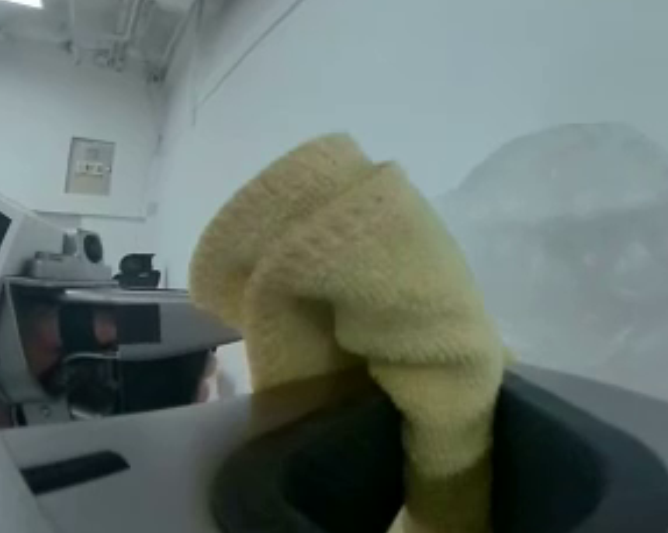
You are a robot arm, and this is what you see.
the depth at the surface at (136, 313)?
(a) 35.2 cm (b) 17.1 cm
(b) 17.1 cm
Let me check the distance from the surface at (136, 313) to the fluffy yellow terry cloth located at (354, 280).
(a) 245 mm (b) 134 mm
(b) 134 mm
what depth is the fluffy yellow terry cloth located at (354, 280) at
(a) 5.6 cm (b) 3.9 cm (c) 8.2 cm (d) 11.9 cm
(c) 8.2 cm
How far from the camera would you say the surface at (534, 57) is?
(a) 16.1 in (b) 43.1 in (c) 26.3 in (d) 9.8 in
(a) 16.1 in
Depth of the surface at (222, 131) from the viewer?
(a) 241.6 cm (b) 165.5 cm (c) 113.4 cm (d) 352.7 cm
(b) 165.5 cm
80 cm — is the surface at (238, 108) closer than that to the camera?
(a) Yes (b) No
(b) No
